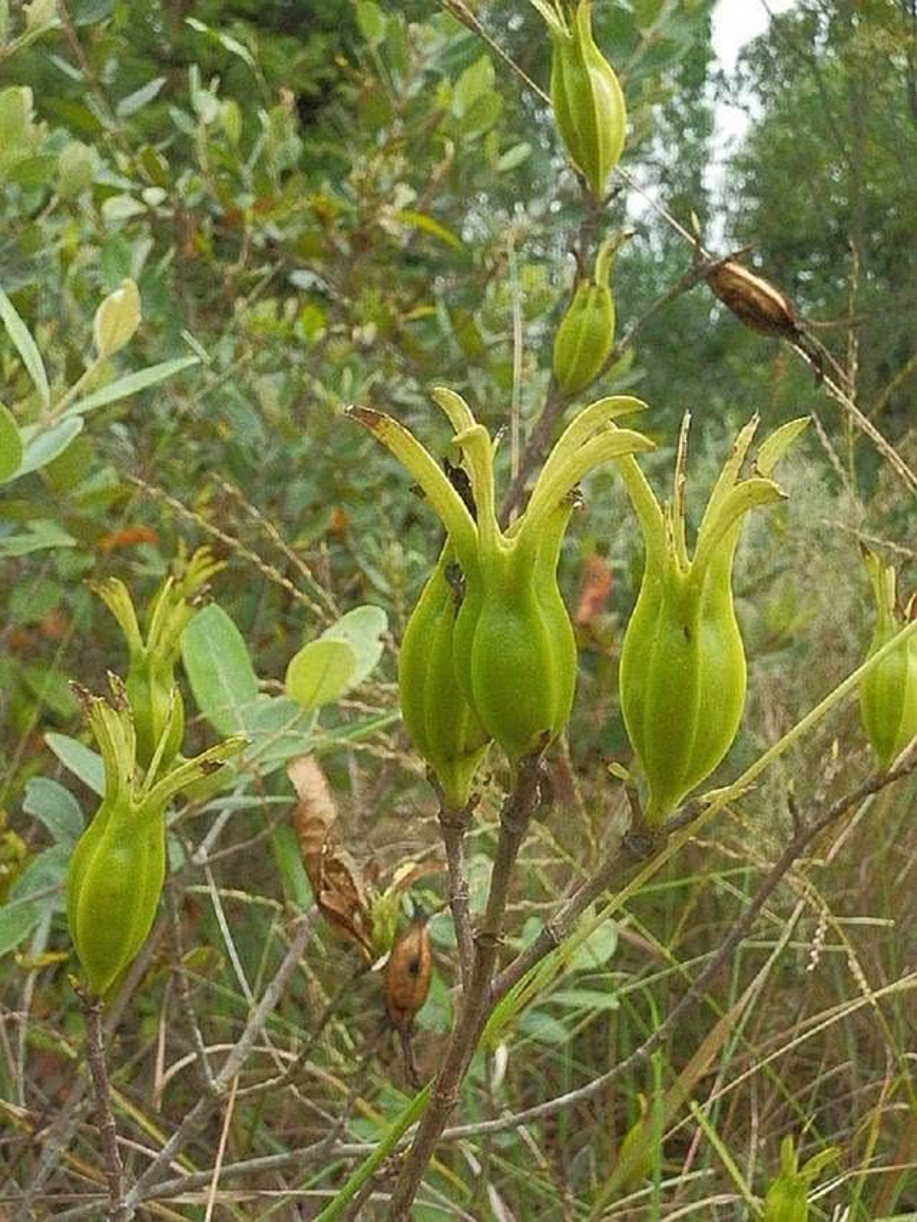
Q: Estimate the camera's range to the pod cluster near (493,595). In m, please. Number only.
A: 0.206
Q: the camera and the thin twig near (474,990) less than 0.4 m apart? True or false?
A: True.
Q: I want to know how far the green seed pod near (688,626) is from the green leaf near (131,384). In m, please. Number only.
A: 0.153
Q: How long would a straight line from the dried brown seed pod near (330,857) to the pod cluster near (493,595) be in m? Number only.
A: 0.087
Q: depth of the green leaf near (131,384)
In m, please. Number only.
A: 0.339
Q: the depth at the oval leaf near (219,669) in m? Number only.
A: 0.337
